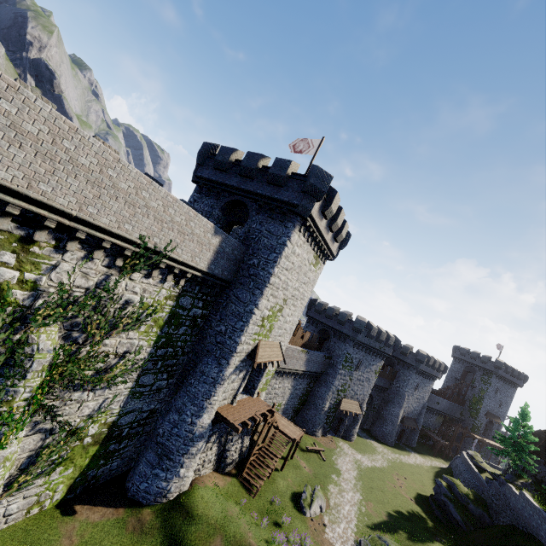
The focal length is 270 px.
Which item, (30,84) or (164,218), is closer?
(164,218)

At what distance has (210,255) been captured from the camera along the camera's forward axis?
15.9 m

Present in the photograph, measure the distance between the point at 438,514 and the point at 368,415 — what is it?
60.5 feet

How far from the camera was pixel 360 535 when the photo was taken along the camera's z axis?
22828 mm

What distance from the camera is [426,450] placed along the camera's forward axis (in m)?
53.2

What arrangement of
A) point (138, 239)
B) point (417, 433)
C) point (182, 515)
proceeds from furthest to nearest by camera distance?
point (417, 433) → point (182, 515) → point (138, 239)

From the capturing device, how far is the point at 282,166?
60.3 feet

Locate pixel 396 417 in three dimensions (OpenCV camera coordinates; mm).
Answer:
(21830, 25607, 48344)

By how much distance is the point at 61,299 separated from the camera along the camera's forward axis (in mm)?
10008

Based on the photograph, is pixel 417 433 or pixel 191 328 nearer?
pixel 191 328

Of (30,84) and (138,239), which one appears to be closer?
(138,239)

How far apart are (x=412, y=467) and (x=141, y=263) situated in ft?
170

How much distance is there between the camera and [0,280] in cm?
868

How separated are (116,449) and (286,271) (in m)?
14.9

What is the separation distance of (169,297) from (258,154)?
11.6 metres

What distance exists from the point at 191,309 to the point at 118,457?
32.2ft

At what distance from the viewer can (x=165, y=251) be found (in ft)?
41.8

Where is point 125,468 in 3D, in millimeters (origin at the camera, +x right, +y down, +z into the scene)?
(-9375, 12472, 17391)

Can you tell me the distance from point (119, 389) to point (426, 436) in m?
64.5

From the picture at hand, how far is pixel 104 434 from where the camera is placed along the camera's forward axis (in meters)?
14.8

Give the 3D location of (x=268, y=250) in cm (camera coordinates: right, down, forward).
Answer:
(-31, -152, 1831)

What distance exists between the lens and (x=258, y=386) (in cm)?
2295

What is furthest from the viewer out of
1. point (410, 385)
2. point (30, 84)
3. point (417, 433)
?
point (30, 84)
